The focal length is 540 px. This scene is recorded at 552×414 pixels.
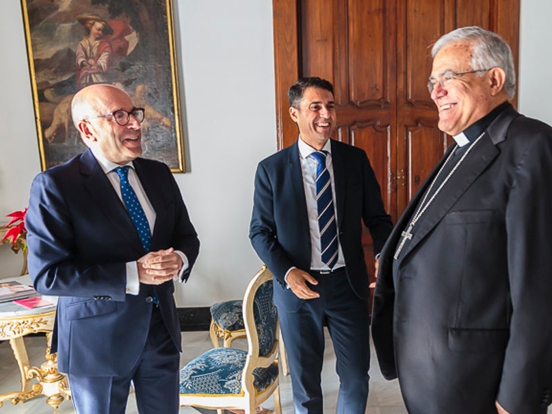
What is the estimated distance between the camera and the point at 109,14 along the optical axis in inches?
176

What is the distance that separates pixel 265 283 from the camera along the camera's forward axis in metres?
2.48

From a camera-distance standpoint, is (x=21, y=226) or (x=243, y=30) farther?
(x=243, y=30)

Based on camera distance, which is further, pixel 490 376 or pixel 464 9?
pixel 464 9

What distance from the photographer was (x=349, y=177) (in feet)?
7.68

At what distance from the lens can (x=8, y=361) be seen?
4.16 meters

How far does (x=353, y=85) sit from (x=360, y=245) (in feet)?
8.13

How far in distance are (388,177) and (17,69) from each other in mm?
3119

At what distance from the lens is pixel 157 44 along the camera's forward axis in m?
4.48

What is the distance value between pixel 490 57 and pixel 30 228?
55.9 inches

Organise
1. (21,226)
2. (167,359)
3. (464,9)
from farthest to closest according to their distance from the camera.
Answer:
(464,9)
(21,226)
(167,359)

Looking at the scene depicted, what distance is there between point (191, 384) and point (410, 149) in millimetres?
2894

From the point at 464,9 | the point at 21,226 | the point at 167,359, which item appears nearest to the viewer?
the point at 167,359

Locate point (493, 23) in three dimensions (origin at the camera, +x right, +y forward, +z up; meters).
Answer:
(1.82, 4.46, 1.53)

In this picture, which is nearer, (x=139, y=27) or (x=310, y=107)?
(x=310, y=107)

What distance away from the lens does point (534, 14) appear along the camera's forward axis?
4371 mm

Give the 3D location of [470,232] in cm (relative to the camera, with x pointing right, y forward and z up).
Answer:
(46, 126, -6)

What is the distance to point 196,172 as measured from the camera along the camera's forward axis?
15.1 feet

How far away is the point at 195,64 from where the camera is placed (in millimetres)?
4522

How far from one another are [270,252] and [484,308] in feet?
3.65

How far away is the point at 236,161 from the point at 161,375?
9.36 feet

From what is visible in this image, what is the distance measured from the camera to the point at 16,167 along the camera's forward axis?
15.3 feet

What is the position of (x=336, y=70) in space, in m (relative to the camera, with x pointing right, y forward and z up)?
(0.51, 4.52, 1.13)
